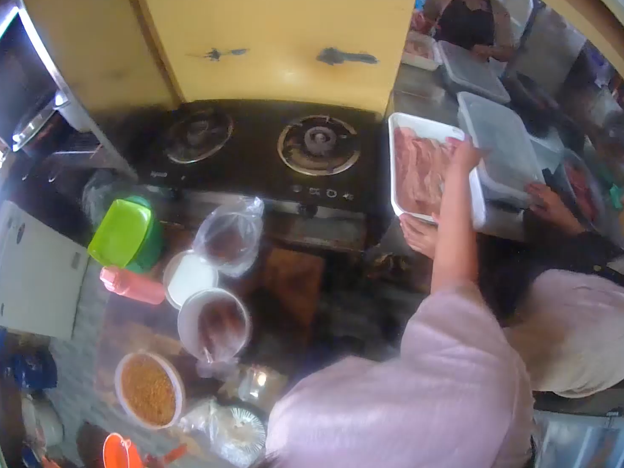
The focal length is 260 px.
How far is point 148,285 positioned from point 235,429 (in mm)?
446

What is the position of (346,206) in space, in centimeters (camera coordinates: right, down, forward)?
(9.2, -7.5, 69.4)

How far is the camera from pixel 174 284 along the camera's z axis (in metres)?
0.652

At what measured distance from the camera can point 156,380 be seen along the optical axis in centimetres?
37.2

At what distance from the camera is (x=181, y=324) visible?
1.675ft

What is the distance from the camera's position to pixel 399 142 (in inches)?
24.33

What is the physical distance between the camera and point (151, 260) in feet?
2.016

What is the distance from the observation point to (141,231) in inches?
23.21

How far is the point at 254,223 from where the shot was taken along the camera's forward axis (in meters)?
0.578

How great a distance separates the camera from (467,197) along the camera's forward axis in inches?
15.08

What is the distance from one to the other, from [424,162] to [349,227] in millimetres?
264

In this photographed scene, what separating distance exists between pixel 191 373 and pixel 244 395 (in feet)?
0.500

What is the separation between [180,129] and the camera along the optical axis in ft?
2.452

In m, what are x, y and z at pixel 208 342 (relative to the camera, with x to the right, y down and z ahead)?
(-0.230, 0.242, 0.512)

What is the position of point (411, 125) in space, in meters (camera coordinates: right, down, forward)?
(0.253, -0.279, 0.591)
